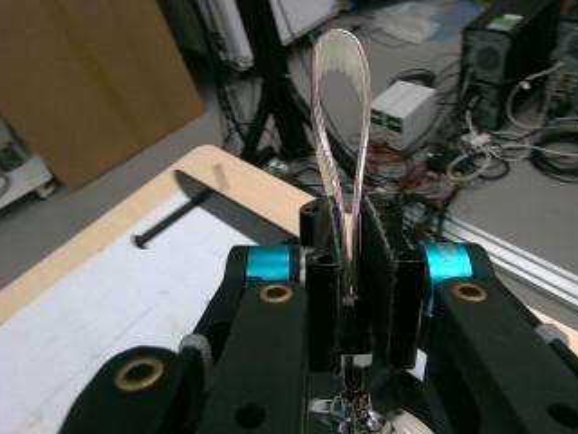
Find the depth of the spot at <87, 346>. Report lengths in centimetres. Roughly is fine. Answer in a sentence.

In camera coordinates, the spot at <87, 346> has a depth of 39 centimetres.

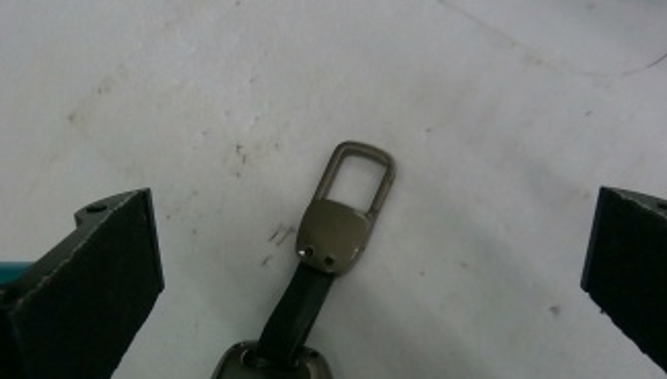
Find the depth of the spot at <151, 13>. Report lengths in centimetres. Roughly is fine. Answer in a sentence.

In camera coordinates, the spot at <151, 13> has a depth of 18 centimetres.

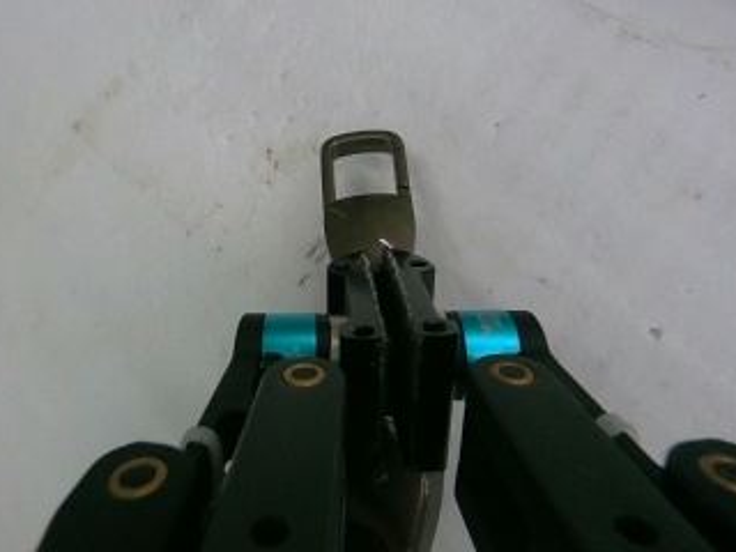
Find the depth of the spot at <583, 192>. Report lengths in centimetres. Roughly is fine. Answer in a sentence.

In camera coordinates, the spot at <583, 192> has a depth of 13 centimetres.

